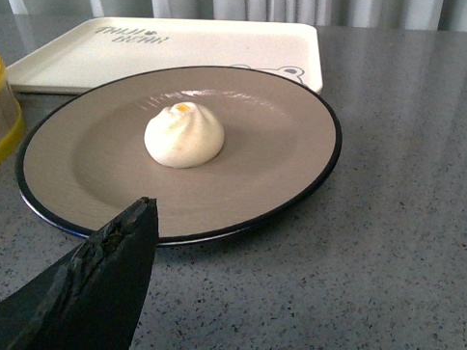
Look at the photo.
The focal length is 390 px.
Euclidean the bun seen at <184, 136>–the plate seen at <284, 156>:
74 millimetres
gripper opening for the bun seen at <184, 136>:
59 millimetres
